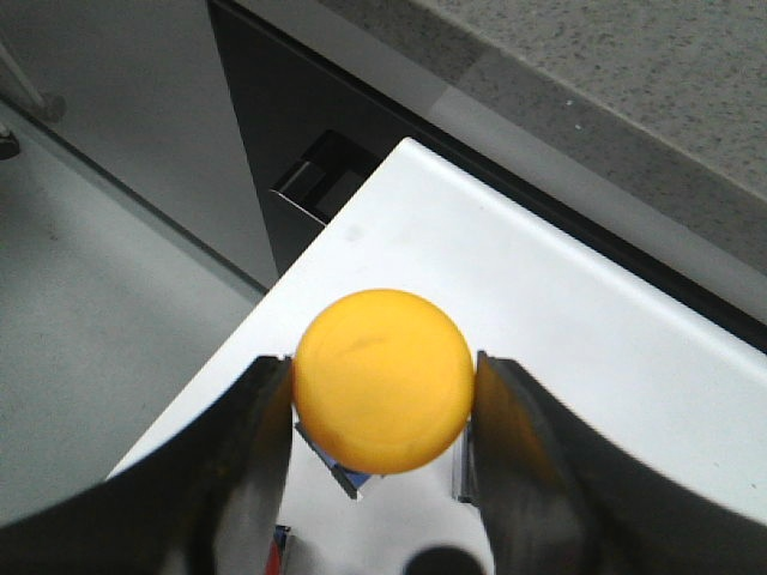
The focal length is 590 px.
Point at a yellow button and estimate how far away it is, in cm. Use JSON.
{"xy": [381, 365], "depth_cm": 12.0}
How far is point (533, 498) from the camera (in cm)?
8.8
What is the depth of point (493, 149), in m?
0.332
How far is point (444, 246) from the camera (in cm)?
33.0
